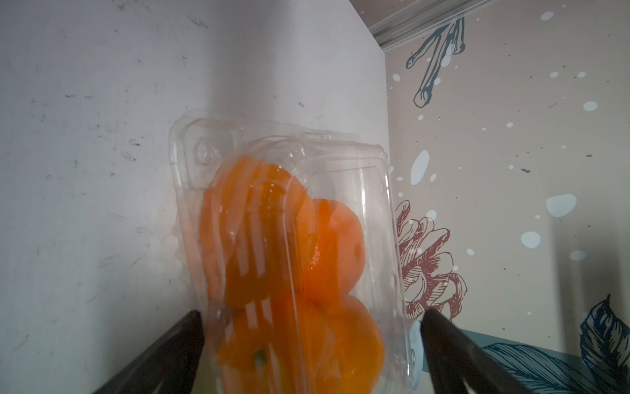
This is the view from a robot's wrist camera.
Prompt: in the picture how much farther away the spot at (379, 16) is than the spot at (484, 150)
Answer in inches. Return JSON.
Response: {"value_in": 2.6}

Prompt: in the picture how much farther away the spot at (471, 70) is than the spot at (90, 99)
Answer in inches. Return JSON.
Response: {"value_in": 11.4}

Prompt: in the picture how much farther away the spot at (509, 235) is than the spot at (319, 28)
Answer in inches. Return JSON.
Response: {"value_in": 3.6}

Prompt: Give me the direct distance from the spot at (90, 99) to the spot at (319, 28). Answer in inches. Return JSON.
Response: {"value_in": 9.8}

Prompt: Estimate the real-world distance between the spot at (509, 235) and the spot at (379, 16). Answer in inches. Return JSON.
Response: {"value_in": 17.8}

Prompt: Quick one: depth of the spot at (529, 326), in inches? Return JSON.
Response: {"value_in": 13.5}

